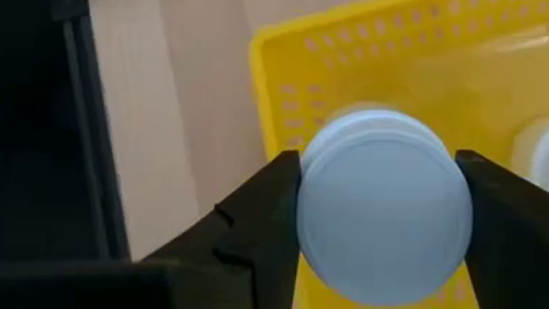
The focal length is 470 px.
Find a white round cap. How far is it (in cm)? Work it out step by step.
Position in the image: (383, 211)
Endpoints: (384, 111), (384, 305)
Size in the image = 305 − 111 = 194 px
Physical size ≈ 4.1 cm
Depth = focal length × physical size / size in the image = 470 × 4.1 / 194 = 9.9 cm
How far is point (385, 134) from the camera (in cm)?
9.6
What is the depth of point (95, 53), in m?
0.26
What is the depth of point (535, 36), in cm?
20.2
